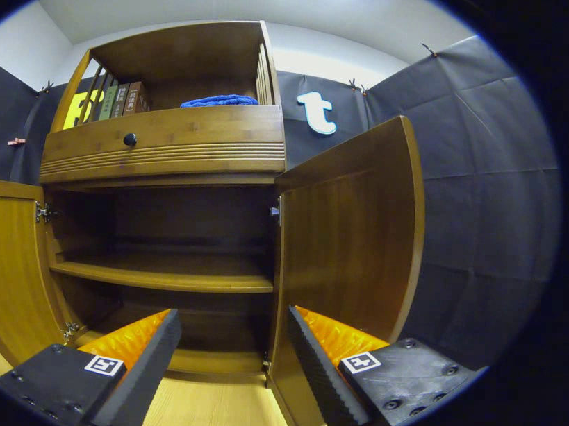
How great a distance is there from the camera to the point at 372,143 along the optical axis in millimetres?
154

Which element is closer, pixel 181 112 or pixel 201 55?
pixel 181 112

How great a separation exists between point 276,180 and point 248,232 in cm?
39.9

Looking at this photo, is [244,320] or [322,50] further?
[322,50]

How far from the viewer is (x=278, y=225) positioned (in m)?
0.40

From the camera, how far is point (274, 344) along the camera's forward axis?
403 mm

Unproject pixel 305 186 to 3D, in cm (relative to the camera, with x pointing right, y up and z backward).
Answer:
(2.8, 3.8, -28.8)

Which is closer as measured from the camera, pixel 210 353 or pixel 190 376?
pixel 190 376

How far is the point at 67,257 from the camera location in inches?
14.25

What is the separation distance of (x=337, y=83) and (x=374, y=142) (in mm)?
1313

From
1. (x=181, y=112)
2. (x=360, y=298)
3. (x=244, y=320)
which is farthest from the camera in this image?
(x=244, y=320)

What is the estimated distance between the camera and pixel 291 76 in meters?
1.05

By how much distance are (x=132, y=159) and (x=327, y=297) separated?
1.321 ft

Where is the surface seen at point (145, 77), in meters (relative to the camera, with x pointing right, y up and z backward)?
(-0.484, 0.599, -0.573)

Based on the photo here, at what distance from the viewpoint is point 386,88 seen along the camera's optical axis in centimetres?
97.9

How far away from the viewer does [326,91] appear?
109.8cm

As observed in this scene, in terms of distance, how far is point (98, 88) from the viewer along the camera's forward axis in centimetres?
46.7

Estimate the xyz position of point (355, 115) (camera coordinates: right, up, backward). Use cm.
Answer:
(44.1, 61.9, -113.5)

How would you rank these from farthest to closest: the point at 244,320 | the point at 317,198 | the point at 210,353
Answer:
the point at 244,320 > the point at 210,353 > the point at 317,198

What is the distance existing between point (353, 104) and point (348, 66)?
41.6 centimetres

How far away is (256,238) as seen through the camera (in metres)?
0.75

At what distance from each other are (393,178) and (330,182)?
0.09m

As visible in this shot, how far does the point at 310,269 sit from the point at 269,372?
15.28 inches
